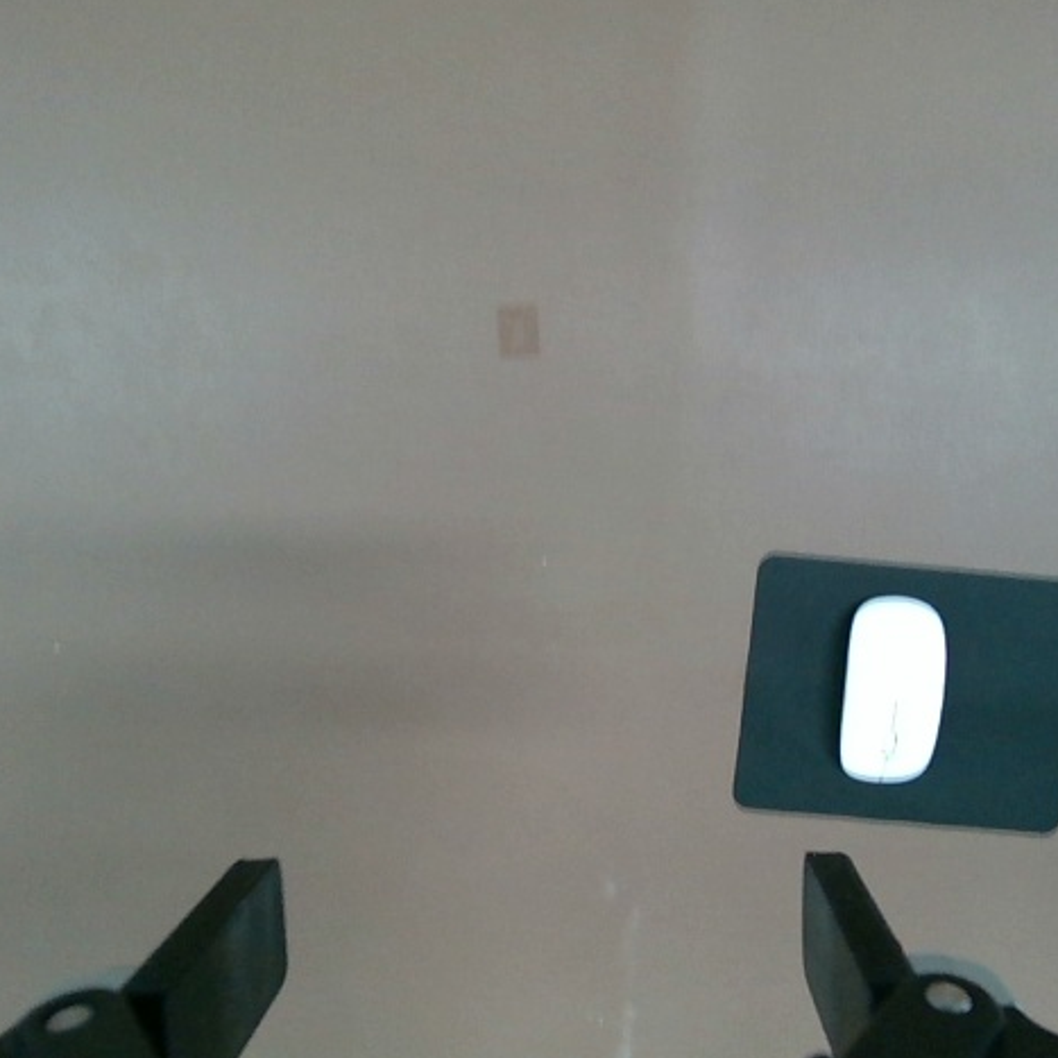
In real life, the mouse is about 12 centimeters long.
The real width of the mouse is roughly 6 centimeters.
